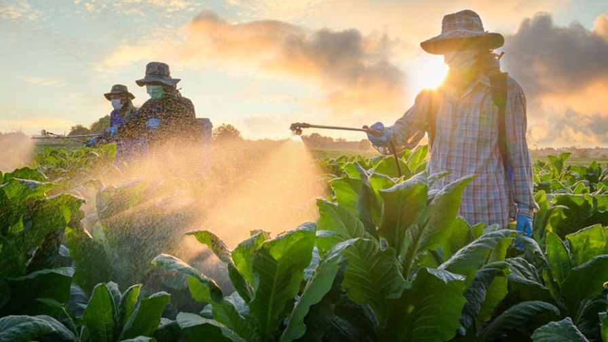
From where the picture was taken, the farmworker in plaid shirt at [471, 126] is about 11.1 feet away.
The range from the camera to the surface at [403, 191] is 5.2 feet.
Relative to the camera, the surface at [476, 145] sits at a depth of 11.1 feet.
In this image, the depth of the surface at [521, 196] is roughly 10.5 feet.
